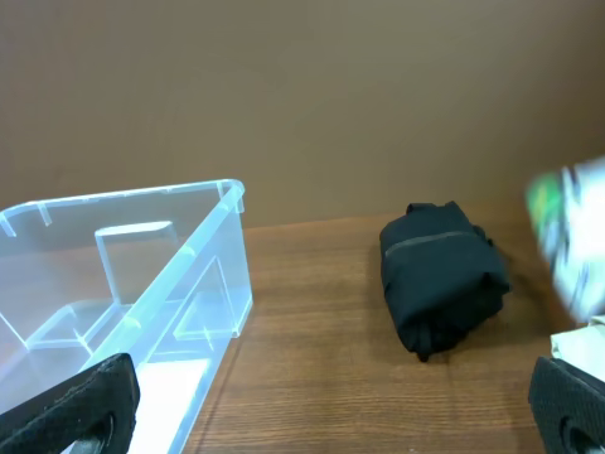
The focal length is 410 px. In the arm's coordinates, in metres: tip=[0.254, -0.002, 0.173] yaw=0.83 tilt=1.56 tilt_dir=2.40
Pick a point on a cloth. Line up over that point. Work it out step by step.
Cloth: at (444, 276)
Where the gripper would land: below the image
Offset right in the image ≈ 0.069 m
Offset up in the image ≈ 0.221 m
Image right, in the arm's axes = (cos(yaw), sin(yaw)) = (cos(0.83), sin(0.83)) = (0.675, 0.738)
Image up, in the arm's axes = (-sin(yaw), cos(yaw)) = (-0.738, 0.675)
Move = offset right * image right + offset up * image up = 0.069 * (0.675, 0.738) + 0.221 * (-0.738, 0.675) = (-0.117, 0.200) m
Goal = tip + move = (0.254, -0.002) + (-0.117, 0.200) = (0.137, 0.198) m
Distance to move = sqrt((-0.117)^2 + 0.200^2) = 0.232 m
Lined up already (within 0.02 m)? 0.232 >= 0.02, so no
